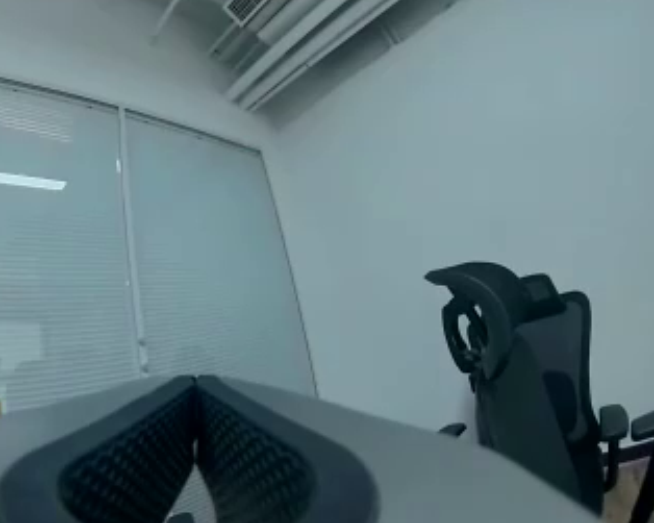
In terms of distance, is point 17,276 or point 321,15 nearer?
point 17,276

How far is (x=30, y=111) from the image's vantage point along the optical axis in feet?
2.794

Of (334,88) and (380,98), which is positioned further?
(334,88)

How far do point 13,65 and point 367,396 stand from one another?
265.5 centimetres

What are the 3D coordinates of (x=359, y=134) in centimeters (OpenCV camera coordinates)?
(24.4, -82.6, 206.5)

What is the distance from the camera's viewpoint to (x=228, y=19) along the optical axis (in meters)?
2.079

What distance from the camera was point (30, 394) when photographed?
687 mm

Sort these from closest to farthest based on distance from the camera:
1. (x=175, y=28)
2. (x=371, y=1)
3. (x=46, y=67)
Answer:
(x=46, y=67), (x=371, y=1), (x=175, y=28)

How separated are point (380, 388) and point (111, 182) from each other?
6.122 ft

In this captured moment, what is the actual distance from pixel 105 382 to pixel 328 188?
1.756 metres

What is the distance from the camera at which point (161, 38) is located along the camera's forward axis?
164.4 cm

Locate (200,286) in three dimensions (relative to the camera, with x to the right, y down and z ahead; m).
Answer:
(-0.588, 0.129, 1.420)

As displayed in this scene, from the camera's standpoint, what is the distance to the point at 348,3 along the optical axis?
1.640m

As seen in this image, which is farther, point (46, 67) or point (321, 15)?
point (321, 15)

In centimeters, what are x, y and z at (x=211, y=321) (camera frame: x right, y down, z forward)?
(-52.9, 29.8, 141.8)

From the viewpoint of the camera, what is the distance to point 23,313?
728 millimetres

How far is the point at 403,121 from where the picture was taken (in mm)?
1912

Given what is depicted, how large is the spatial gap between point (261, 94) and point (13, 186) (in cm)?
177.9

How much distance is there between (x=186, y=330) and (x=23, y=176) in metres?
0.970

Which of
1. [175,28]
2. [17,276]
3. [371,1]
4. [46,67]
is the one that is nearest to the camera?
[17,276]

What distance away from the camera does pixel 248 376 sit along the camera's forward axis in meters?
1.520

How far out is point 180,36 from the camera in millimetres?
1817

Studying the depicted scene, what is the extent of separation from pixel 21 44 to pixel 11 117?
1.629 feet
